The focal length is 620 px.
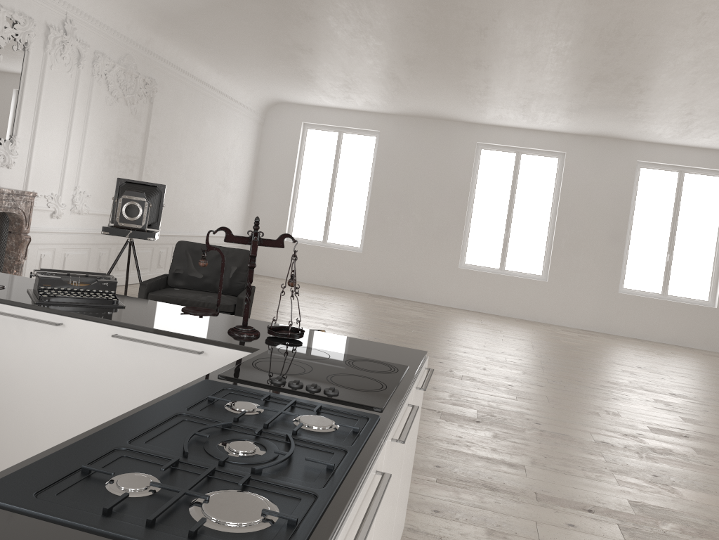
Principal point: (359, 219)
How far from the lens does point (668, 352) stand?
10.7m

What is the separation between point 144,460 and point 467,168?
12042mm

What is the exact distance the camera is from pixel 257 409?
62.7 inches

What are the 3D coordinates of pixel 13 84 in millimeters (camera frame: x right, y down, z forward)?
(-3714, -1461, 6667)

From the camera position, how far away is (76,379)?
2453mm

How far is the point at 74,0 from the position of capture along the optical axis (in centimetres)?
734

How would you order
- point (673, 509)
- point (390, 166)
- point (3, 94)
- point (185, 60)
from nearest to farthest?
1. point (673, 509)
2. point (3, 94)
3. point (185, 60)
4. point (390, 166)

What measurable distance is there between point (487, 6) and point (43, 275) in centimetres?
519

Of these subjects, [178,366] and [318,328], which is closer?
[178,366]

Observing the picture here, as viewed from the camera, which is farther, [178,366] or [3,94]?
[3,94]

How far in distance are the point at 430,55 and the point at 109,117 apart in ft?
14.5

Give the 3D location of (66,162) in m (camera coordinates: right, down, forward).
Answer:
(-3.60, -0.70, 7.62)

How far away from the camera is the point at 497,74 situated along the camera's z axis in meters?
8.91

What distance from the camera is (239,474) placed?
1184 millimetres

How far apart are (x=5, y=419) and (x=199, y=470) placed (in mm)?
1770

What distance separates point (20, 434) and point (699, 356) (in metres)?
11.2

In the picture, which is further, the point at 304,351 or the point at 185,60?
the point at 185,60

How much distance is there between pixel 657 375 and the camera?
8.26m

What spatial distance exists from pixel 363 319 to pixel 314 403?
7697 mm

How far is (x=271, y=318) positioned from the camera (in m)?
8.22

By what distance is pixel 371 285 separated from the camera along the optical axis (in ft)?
43.1

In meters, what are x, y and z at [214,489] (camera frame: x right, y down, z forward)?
(-0.26, 0.48, 1.12)

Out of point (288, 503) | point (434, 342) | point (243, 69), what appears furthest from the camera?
point (243, 69)
